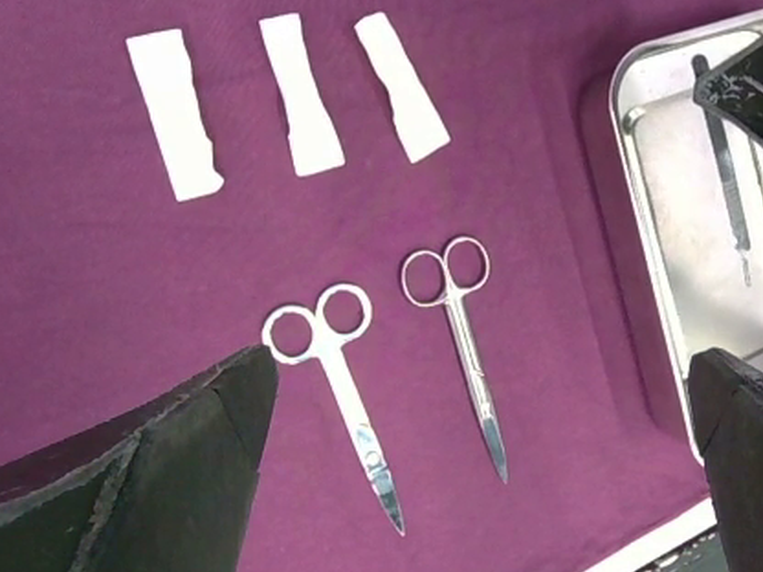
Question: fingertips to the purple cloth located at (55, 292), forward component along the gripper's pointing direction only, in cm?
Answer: 10.5 cm

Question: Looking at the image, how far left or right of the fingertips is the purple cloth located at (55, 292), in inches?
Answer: left: 7.1 in

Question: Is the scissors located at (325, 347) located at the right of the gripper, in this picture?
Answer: no

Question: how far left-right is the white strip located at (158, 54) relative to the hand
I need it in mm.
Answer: left: 140 mm

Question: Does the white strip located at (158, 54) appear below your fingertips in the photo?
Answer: no

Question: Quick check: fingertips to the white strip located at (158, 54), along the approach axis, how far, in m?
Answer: 0.186 m

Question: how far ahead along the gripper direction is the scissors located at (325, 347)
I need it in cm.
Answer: 11.5 cm

